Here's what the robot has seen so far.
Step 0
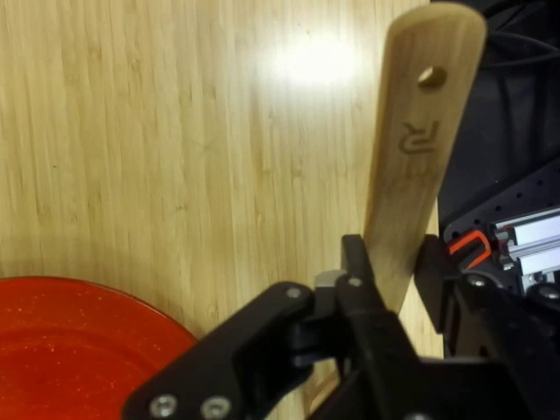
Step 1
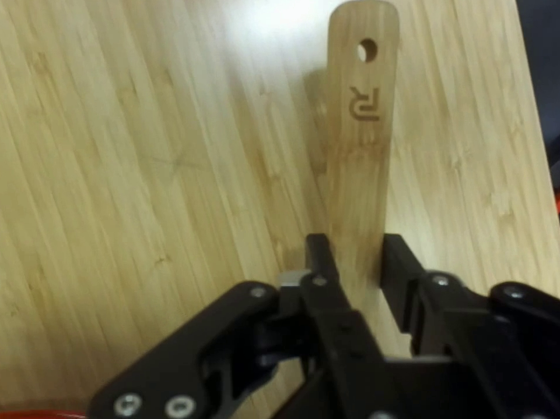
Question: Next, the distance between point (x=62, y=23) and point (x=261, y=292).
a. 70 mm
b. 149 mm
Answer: b

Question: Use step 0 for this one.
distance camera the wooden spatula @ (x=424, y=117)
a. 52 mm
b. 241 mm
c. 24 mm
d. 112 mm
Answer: d

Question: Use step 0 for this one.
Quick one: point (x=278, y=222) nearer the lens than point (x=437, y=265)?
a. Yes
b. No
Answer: b

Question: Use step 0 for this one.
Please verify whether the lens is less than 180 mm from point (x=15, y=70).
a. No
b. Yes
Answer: a

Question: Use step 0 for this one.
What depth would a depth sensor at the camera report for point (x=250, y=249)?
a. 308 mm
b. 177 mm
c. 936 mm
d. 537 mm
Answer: a

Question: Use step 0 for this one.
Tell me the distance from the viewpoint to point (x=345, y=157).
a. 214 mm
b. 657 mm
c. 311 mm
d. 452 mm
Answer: c

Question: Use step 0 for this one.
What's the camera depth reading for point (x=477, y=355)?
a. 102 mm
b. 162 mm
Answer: a

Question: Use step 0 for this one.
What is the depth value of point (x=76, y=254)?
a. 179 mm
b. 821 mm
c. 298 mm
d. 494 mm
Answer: c

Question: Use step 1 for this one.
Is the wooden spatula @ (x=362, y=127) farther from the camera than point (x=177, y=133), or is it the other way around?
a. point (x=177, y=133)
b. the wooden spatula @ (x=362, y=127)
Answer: a

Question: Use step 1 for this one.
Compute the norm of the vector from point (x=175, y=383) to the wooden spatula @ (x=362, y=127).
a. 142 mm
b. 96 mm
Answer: b

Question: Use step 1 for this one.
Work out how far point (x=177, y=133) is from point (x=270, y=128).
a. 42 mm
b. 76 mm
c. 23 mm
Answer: a

